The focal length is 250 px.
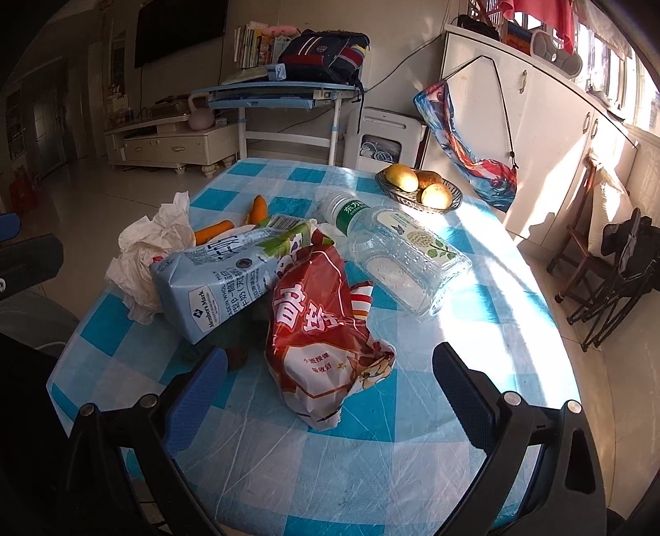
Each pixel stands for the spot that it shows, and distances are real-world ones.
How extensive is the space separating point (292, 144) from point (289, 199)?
135.9 centimetres

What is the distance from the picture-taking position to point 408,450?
0.127m

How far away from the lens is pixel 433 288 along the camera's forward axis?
0.184 metres

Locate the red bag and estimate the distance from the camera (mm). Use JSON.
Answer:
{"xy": [321, 330], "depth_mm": 159}

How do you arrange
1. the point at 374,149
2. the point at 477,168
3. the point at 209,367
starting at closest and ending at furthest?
1. the point at 209,367
2. the point at 477,168
3. the point at 374,149

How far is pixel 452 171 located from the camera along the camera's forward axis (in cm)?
101.1

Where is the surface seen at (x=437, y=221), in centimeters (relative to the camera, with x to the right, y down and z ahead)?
(15.3, -7.9, 33.5)

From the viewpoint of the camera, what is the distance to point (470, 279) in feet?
0.823

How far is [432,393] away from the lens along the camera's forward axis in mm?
157

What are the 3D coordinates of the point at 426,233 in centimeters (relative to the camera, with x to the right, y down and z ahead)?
(8.3, -3.7, 20.5)

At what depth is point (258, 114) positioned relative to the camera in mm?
1330

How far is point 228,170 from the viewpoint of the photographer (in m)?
0.397

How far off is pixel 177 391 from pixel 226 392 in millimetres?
90

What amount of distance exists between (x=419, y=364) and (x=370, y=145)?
3.848 ft

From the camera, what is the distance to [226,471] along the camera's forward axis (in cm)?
10.6

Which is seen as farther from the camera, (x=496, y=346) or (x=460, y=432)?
(x=496, y=346)

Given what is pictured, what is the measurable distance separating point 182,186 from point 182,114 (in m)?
0.492

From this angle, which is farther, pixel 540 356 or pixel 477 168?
pixel 477 168
